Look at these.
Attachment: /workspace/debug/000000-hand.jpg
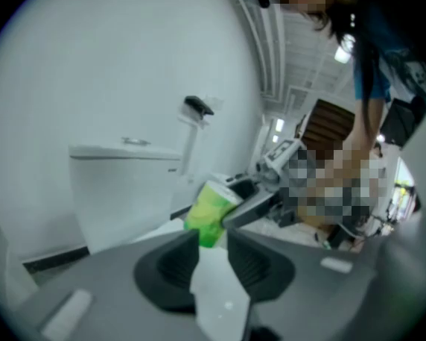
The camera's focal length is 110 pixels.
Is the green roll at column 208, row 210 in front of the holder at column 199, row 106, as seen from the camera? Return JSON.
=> {"estimate": true}
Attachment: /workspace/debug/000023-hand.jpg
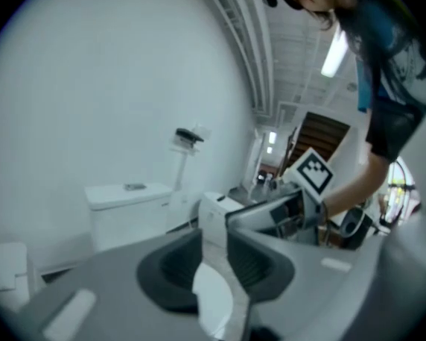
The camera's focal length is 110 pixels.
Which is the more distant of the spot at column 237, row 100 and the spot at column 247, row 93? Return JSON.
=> {"estimate": "spot at column 247, row 93"}
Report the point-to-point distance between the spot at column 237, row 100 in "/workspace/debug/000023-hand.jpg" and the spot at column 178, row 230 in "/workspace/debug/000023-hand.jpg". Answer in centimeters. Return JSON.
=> {"estimate_cm": 208.9}
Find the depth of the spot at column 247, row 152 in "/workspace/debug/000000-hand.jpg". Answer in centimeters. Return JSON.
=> {"estimate_cm": 281.5}
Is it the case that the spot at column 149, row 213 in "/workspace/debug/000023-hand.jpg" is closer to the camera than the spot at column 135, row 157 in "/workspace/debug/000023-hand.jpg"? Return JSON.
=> {"estimate": true}
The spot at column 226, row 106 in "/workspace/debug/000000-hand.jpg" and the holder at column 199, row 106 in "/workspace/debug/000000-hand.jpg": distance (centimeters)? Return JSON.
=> {"estimate_cm": 57.6}
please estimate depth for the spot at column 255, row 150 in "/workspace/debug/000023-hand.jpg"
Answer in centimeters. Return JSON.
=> {"estimate_cm": 352.9}
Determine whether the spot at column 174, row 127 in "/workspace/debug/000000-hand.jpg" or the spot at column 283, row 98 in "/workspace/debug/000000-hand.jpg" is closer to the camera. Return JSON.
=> {"estimate": "spot at column 174, row 127 in \"/workspace/debug/000000-hand.jpg\""}
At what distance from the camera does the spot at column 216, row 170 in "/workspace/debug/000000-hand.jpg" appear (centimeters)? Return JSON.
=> {"estimate_cm": 155.7}
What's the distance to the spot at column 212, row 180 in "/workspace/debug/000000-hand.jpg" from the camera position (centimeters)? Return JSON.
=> {"estimate_cm": 118.1}
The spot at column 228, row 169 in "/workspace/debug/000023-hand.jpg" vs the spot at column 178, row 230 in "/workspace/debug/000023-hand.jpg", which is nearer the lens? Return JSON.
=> {"estimate": "spot at column 178, row 230 in \"/workspace/debug/000023-hand.jpg\""}
